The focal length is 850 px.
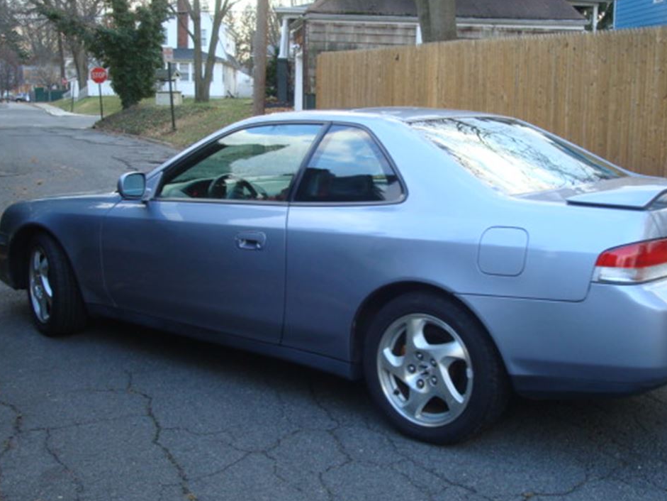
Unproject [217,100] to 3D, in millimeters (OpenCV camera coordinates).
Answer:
(-5502, -7150, 40647)

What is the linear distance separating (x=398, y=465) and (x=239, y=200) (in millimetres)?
1769

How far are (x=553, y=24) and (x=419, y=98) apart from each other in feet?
27.4

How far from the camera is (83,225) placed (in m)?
5.51

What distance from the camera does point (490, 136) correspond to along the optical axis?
14.8 ft

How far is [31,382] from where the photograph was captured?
194 inches

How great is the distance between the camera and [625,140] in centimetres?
1080

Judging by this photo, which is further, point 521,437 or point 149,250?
point 149,250

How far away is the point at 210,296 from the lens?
4728 mm

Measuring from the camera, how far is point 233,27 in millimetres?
72519

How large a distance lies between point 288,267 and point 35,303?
2.41 meters

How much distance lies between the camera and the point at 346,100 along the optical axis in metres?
17.9

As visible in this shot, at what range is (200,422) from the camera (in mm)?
4291

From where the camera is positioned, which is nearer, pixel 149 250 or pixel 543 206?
pixel 543 206

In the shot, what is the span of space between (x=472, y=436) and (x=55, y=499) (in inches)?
70.6

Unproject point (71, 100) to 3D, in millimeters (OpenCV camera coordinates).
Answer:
(-20298, -11619, 66481)

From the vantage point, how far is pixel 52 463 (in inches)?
151

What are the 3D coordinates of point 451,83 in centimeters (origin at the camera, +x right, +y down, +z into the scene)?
(198, -281, 1420)

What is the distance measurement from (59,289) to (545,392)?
3.39m

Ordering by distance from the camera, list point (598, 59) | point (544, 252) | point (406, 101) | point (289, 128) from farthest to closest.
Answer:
point (406, 101) → point (598, 59) → point (289, 128) → point (544, 252)

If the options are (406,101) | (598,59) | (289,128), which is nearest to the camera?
(289,128)

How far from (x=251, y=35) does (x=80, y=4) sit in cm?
1867

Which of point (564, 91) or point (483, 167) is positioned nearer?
point (483, 167)
